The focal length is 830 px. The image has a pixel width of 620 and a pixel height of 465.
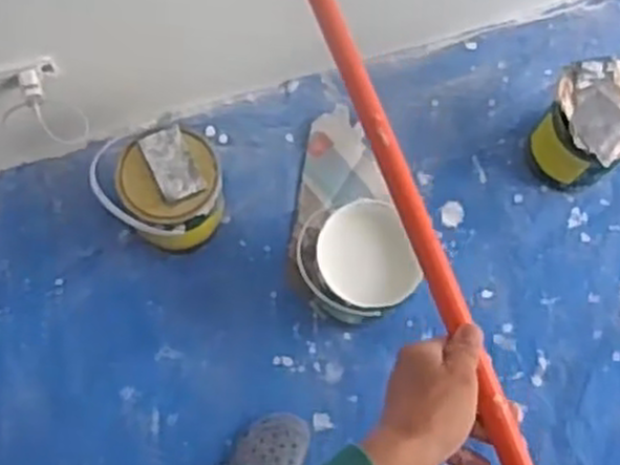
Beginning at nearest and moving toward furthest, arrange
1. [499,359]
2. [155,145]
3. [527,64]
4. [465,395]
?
[465,395]
[155,145]
[499,359]
[527,64]

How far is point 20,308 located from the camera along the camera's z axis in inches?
55.19

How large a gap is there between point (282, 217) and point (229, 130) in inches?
7.64

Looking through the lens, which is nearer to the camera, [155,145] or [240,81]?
[155,145]

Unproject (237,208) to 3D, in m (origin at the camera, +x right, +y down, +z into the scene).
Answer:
(-0.130, -0.043, 1.477)

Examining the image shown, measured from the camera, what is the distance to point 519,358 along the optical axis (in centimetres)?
142.6

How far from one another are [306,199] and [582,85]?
506 millimetres

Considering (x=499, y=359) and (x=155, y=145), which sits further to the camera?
(x=499, y=359)

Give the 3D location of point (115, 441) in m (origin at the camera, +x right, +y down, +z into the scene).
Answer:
(-0.317, 0.340, 1.357)

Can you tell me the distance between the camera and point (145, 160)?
4.170 ft

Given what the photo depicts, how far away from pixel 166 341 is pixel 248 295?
6.23 inches

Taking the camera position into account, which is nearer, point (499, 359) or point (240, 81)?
point (499, 359)

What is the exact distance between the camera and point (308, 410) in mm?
1382

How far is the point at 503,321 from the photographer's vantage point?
1.460m

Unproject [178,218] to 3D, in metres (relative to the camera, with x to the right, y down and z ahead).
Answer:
(-0.203, -0.021, 1.279)

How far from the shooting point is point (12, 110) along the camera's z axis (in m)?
1.217

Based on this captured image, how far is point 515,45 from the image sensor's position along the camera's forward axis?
1.592 metres

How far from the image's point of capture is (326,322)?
1.447 meters

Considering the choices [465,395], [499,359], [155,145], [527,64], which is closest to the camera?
[465,395]

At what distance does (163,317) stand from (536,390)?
2.129ft

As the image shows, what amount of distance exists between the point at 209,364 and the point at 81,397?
0.217 metres

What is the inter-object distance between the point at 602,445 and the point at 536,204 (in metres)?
0.435

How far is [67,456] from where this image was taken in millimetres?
1351
